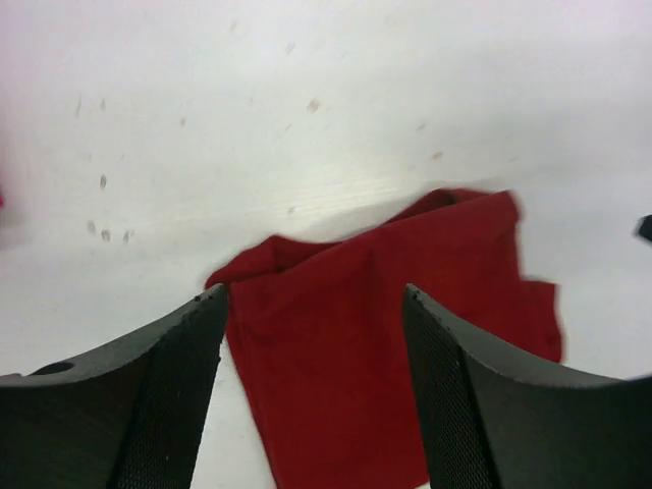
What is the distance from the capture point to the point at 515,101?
331 mm

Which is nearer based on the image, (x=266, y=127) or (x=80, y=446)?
(x=80, y=446)

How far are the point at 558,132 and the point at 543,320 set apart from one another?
0.533ft

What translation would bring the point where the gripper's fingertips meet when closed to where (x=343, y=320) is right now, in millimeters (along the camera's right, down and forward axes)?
(16, 29, 147)

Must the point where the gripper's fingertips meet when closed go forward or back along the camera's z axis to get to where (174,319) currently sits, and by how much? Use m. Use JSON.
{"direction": "back", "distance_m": 0.037}

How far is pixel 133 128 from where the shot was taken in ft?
0.906

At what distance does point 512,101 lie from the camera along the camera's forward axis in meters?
0.331

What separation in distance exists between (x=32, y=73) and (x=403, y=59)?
0.264m

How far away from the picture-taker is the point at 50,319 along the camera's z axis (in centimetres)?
27.0

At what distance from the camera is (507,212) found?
11.68 inches

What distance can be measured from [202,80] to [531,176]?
0.275 meters

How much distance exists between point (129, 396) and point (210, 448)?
0.254m

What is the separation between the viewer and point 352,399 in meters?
0.301

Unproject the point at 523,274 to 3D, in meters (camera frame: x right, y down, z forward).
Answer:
(0.162, 0.023, 0.337)

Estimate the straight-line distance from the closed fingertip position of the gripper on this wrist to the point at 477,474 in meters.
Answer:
0.083

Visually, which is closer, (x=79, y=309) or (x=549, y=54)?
(x=79, y=309)

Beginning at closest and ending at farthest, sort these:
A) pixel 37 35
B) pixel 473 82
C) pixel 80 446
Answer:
pixel 80 446
pixel 37 35
pixel 473 82

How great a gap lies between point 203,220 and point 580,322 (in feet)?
1.095

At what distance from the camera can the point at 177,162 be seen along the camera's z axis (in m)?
0.282

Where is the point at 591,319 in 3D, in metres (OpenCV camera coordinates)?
(0.233, 0.065, 0.355)

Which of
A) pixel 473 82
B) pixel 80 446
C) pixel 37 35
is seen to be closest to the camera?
pixel 80 446

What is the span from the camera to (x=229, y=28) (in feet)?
0.937

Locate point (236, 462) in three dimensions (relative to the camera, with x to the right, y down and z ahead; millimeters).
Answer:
(-73, 162, 298)

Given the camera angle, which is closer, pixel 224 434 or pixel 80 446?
pixel 80 446

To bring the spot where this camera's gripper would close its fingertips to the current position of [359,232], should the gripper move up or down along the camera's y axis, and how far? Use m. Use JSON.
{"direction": "up", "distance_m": 0.036}

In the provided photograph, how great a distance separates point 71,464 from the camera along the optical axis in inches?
2.47

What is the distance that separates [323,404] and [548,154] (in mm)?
280
